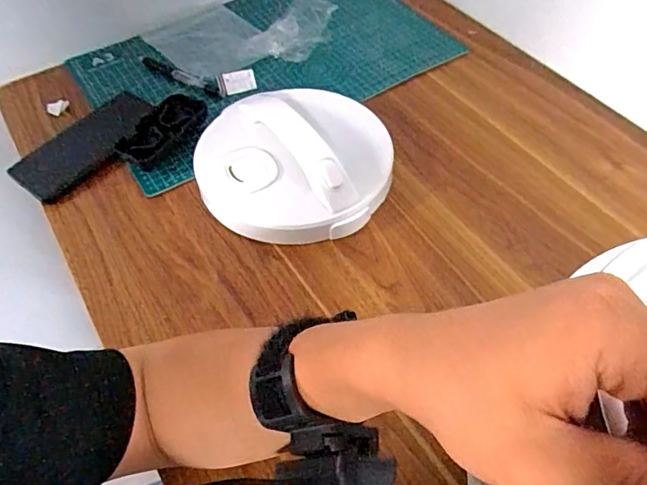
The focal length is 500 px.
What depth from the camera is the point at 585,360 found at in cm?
13.7

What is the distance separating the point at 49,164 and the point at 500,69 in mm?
544

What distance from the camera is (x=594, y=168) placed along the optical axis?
0.529m

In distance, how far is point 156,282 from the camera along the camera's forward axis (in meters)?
0.466

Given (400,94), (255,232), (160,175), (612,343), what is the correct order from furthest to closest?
(400,94)
(160,175)
(255,232)
(612,343)

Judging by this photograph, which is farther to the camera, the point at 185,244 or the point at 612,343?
the point at 185,244

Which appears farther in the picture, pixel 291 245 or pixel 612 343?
pixel 291 245

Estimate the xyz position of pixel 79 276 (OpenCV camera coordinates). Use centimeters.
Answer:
(-22.8, 3.3, 47.7)

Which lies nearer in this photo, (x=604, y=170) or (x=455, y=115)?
(x=604, y=170)

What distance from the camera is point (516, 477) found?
0.146 meters

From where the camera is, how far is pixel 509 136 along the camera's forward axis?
0.567 meters

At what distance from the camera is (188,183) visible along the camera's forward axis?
539 mm

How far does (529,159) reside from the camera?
54.6cm

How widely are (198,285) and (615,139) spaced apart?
1.545ft

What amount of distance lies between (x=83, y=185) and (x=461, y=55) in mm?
485

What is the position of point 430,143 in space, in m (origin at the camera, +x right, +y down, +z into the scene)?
(0.119, -0.110, 0.558)

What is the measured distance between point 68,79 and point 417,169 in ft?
1.539

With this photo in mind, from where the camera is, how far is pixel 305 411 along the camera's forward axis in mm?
241

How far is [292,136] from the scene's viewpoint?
0.507 m

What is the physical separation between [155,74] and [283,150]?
26.0 cm

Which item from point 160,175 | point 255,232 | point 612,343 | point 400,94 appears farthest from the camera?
point 400,94

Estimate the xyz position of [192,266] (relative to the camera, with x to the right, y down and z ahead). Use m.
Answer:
(-0.123, 0.023, 0.476)

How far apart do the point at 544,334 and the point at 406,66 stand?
0.558m
